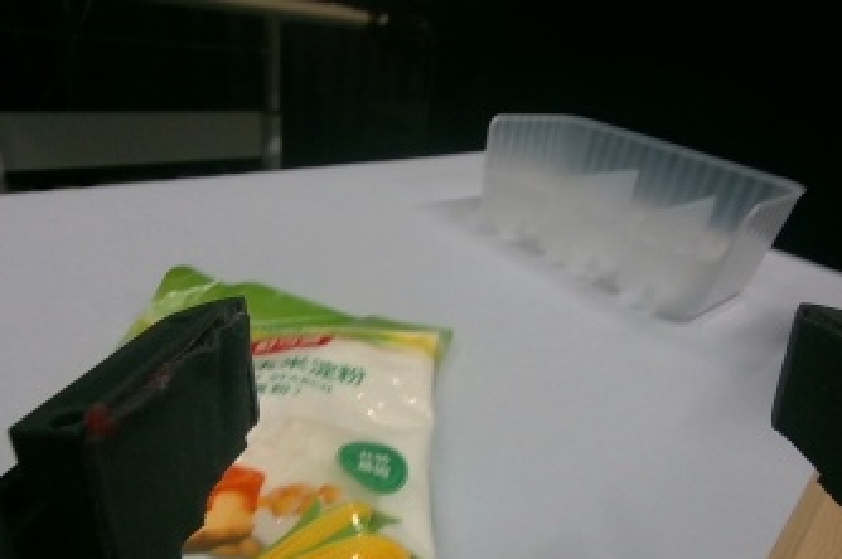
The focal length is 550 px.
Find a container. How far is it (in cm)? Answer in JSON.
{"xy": [631, 237], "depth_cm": 38.9}
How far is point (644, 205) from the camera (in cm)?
52.0
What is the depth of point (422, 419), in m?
0.23
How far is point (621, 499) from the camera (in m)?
0.23
